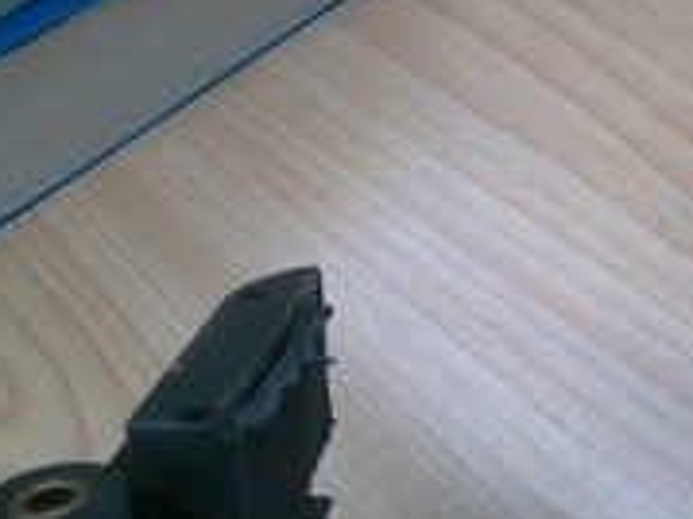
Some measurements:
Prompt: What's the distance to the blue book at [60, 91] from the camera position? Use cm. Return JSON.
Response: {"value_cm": 14.4}

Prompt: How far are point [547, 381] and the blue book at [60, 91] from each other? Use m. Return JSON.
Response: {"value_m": 0.092}

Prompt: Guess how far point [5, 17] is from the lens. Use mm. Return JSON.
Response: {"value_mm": 132}

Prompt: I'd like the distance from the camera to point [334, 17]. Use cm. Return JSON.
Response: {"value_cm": 18.5}

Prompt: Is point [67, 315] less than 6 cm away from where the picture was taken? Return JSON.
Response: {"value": false}

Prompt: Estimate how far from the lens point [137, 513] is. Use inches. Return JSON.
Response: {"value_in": 2.7}

